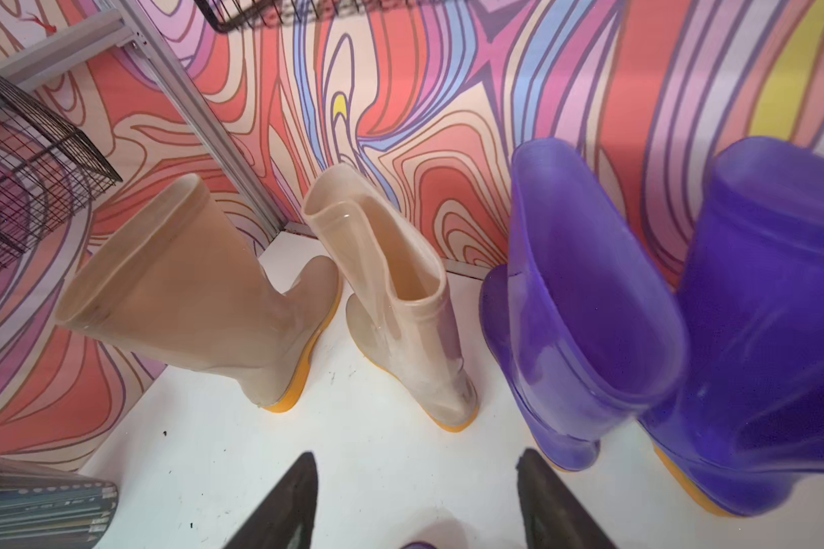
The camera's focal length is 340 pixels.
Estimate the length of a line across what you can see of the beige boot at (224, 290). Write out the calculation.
Physical size ~ 27.1 cm
Endpoints: (107, 241), (321, 331)
Size in the image = sqrt((321 - 107)**2 + (331 - 241)**2) = 232 px
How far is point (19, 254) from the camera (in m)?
0.452
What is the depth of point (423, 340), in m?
0.215
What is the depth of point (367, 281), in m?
0.309
